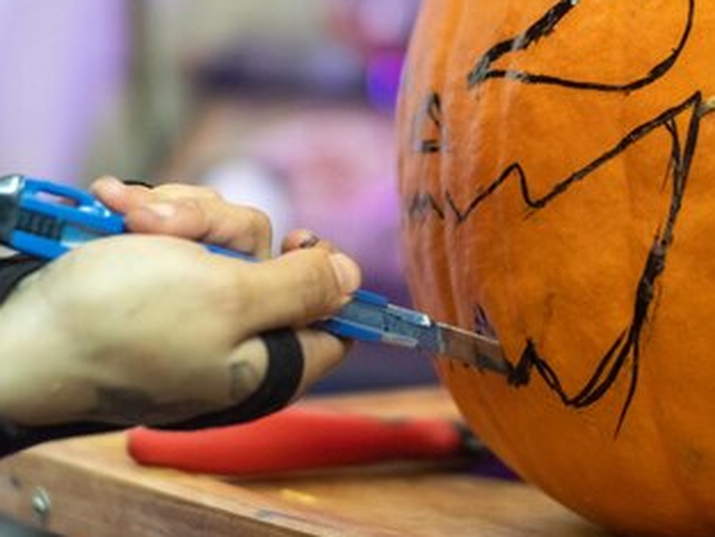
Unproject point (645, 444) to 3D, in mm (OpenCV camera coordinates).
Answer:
(137, 83, 714)

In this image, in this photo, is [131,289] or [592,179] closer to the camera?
[131,289]

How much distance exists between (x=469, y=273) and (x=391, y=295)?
37.2 inches

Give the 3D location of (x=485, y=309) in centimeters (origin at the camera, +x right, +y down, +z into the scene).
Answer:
(6, 2, 76)

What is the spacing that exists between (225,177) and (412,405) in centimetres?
48

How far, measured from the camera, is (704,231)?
0.68 m

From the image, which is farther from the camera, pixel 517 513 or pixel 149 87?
pixel 149 87

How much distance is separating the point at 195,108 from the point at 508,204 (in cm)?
94

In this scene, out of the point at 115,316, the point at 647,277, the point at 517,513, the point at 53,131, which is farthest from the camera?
the point at 53,131

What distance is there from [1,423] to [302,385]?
0.41 feet

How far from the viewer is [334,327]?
0.67 meters

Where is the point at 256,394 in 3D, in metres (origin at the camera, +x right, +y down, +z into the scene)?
(-0.04, 0.05, 0.61)

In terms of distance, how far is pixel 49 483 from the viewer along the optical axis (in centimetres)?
103

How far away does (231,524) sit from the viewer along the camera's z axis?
2.68ft

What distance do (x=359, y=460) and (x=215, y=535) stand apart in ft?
0.65

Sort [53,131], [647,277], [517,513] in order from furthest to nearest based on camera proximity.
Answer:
[53,131]
[517,513]
[647,277]

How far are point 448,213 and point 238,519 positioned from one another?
0.20 m

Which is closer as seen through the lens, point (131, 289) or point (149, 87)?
point (131, 289)

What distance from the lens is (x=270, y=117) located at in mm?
1672

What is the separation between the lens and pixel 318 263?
64cm

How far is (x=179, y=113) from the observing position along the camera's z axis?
163cm

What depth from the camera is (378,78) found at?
1.77 meters

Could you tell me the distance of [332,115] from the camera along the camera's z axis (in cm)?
171
